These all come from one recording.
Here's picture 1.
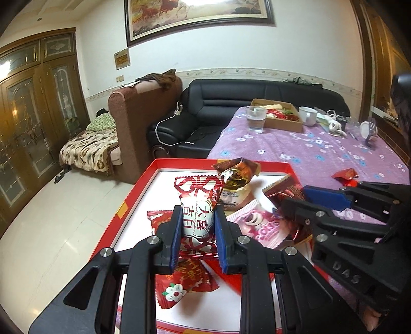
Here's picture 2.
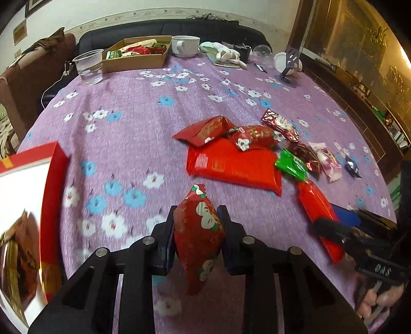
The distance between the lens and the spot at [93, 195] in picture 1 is 1389 mm.
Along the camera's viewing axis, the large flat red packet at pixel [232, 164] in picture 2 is 159 mm out.
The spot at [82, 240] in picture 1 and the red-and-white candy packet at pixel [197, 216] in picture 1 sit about 1378 mm from each other.
